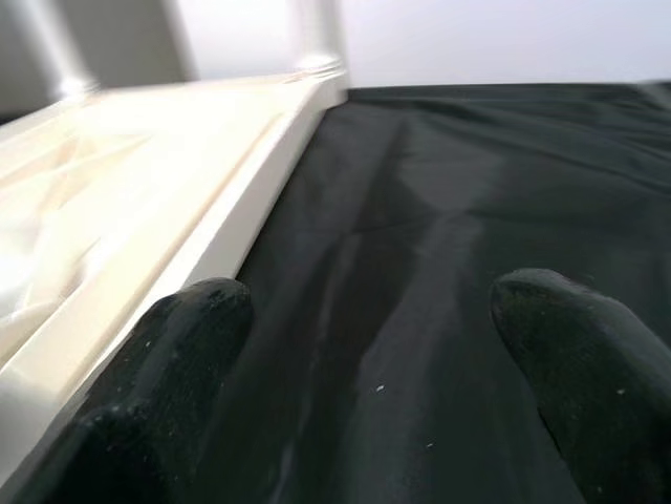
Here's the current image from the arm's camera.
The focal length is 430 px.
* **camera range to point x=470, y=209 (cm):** 26.2
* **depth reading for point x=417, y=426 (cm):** 14.8
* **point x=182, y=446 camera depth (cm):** 6.6
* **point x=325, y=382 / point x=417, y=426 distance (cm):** 3.9
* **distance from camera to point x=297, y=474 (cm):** 13.6
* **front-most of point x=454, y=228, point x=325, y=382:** point x=325, y=382
